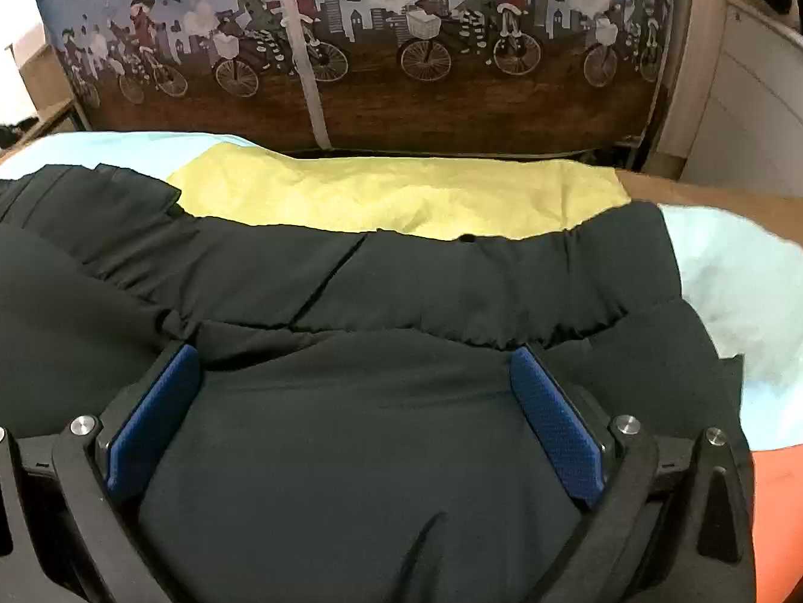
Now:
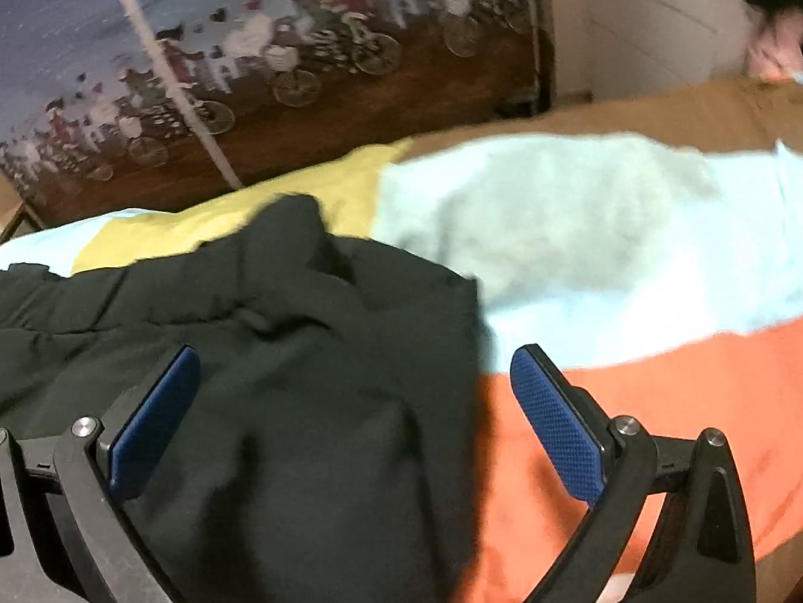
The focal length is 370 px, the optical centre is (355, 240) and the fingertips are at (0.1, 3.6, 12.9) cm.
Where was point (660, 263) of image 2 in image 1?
out of view
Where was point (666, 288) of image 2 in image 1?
out of view
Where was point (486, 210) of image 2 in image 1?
[725, 285]
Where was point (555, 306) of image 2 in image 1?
[750, 393]
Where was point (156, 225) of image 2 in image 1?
[282, 167]
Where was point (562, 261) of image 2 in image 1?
[762, 353]
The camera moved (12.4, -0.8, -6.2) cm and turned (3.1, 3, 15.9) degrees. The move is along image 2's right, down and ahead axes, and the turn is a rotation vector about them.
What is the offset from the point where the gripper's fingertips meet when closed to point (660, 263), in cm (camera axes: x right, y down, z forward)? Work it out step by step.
Match in image 1: out of view, so can't triangulate
Estimated depth ≈ 14.8 cm
Right of the camera ≈ 16.5 cm
Down from the camera ≈ 1.3 cm
From the fingertips = (right, down, depth) - fingertips = (16.5, 1.3, 14.8) - (0.1, 3.6, 12.9) = (16.4, -2.3, 1.9) cm
Would the fingertips close on that exact spot? no
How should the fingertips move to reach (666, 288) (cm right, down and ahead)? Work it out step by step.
Match in image 1: out of view, so can't triangulate
Estimated depth ≈ 14.0 cm
Right of the camera ≈ 16.2 cm
Down from the camera ≈ 2.5 cm
From the fingertips = (right, down, depth) - fingertips = (16.2, 2.5, 14.0) - (0.1, 3.6, 12.9) = (16.1, -1.1, 1.1) cm
Would the fingertips close on that exact spot? no
